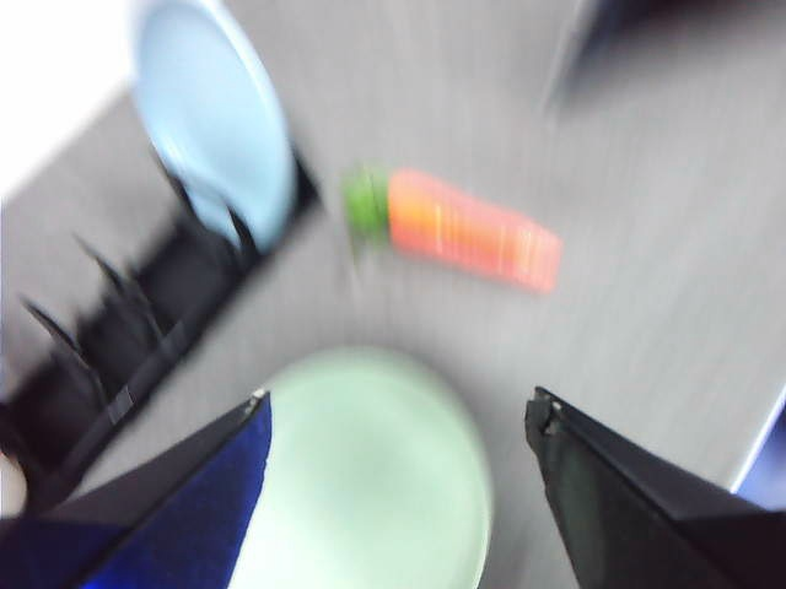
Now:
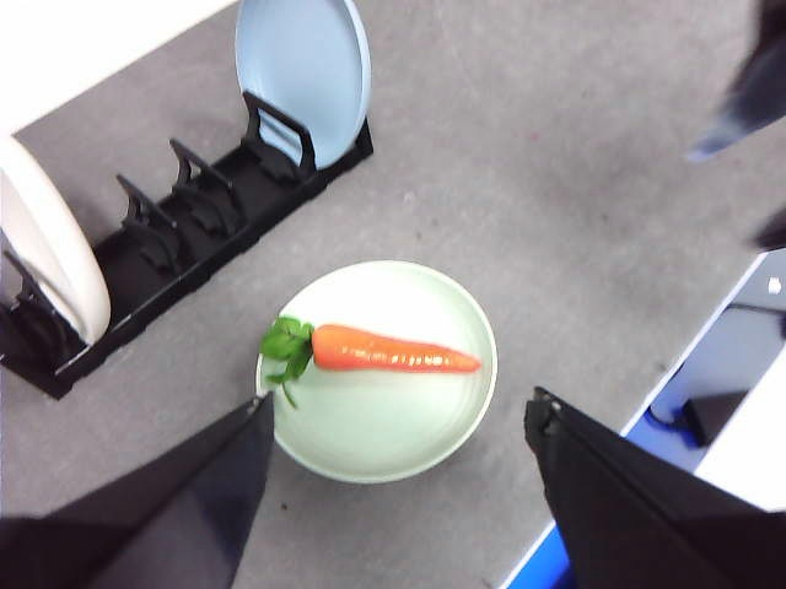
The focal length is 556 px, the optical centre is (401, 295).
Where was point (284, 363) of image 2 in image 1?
hidden
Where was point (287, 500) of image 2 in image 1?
out of view
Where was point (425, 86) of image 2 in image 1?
[378, 102]
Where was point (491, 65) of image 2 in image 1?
[454, 57]
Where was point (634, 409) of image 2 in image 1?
hidden
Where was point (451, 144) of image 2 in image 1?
[415, 171]
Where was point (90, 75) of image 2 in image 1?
[24, 171]
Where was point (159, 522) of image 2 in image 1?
on the gripper
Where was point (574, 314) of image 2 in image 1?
[602, 386]
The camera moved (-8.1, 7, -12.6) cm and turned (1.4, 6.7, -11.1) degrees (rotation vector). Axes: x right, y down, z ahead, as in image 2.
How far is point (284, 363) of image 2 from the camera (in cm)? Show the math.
In image 1: hidden, so can't triangulate
Depth by eye: about 48.2 cm
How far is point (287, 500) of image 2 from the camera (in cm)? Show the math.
In image 1: out of view, so can't triangulate
Depth by eye: about 43.6 cm
